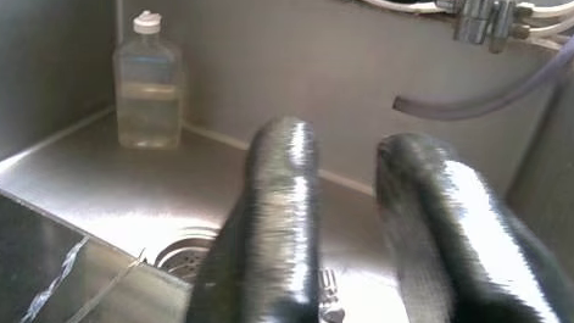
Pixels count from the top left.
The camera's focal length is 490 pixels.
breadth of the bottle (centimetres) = 8
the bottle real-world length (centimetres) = 17
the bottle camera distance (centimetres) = 58
